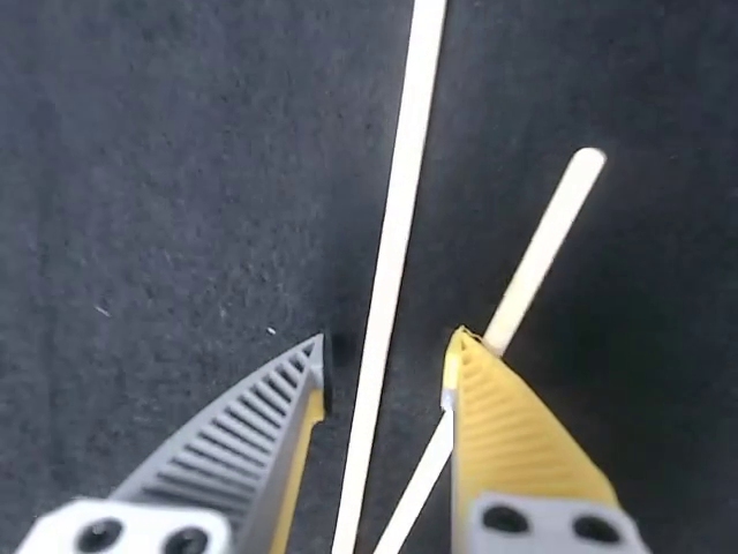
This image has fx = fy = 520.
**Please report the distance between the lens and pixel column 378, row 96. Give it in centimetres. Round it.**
11 cm

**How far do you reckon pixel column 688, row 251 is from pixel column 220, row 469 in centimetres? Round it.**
11 cm

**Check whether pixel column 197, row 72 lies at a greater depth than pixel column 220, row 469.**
yep

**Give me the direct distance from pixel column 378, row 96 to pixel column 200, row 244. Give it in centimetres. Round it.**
5 cm

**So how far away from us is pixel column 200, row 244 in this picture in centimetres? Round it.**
13 cm

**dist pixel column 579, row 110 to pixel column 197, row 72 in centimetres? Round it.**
8 cm

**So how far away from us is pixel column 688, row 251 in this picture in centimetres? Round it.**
12 cm

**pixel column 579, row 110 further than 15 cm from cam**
nope

